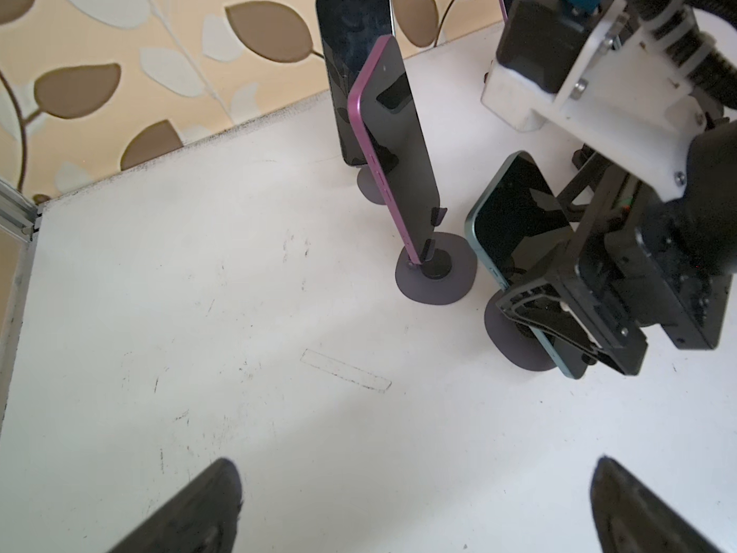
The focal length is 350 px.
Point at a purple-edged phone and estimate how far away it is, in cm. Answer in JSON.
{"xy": [380, 100], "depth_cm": 21.1}
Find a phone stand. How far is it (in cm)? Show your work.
Pixel: (436, 281)
Edge pixels: (397, 261), (475, 274)
Apparent size = √((475 − 397)² + (274 − 261)²) = 79 px
Real size ≈ 8.2 cm
Distance = focal length × real size ÷ apparent size = 350 × 8.2 ÷ 79 = 36.3 cm
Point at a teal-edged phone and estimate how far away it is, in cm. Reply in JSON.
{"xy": [518, 223], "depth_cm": 21.6}
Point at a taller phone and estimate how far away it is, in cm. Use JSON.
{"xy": [352, 10], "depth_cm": 33.0}
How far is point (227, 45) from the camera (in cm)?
48.9
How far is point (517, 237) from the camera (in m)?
0.214
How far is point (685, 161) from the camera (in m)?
0.142
